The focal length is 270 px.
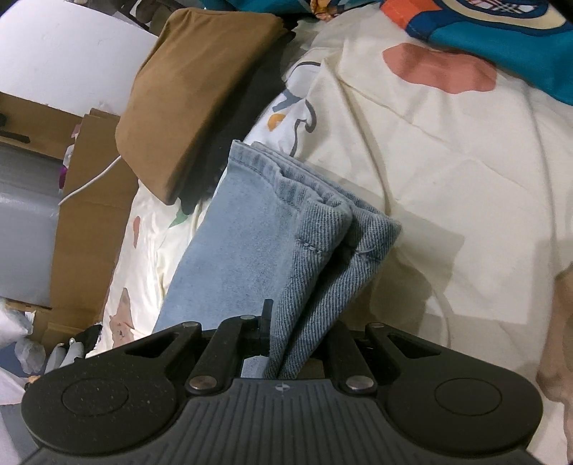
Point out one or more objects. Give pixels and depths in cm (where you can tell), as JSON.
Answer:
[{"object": "sheet", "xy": [447, 161], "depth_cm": 14.4}, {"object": "teal patterned blanket", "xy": [483, 28]}, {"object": "jeans", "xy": [287, 243]}, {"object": "brown folded garment", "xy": [200, 89], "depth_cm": 26.5}]

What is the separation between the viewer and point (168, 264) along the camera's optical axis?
0.373 m

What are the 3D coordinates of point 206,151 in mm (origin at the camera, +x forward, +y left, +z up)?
(301, 98, 111)

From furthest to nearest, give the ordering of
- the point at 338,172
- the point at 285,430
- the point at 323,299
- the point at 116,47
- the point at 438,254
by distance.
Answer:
the point at 116,47
the point at 338,172
the point at 438,254
the point at 323,299
the point at 285,430

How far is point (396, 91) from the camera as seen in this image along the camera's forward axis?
16.8 centimetres

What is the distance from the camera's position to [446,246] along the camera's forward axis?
5.50 inches

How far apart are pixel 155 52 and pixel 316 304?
0.508 metres

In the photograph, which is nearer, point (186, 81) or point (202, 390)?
point (202, 390)

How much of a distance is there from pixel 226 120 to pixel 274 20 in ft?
0.448

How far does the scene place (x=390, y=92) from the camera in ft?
0.562

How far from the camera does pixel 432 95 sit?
0.149 meters

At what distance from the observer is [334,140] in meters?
0.205

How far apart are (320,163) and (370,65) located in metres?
0.099

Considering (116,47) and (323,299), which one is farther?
(116,47)

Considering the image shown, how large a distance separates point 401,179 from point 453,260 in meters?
0.066

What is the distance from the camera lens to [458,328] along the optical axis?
0.126 metres

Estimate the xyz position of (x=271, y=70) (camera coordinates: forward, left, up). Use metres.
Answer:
(0.261, 0.018, 0.198)

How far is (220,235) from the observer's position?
0.687 ft
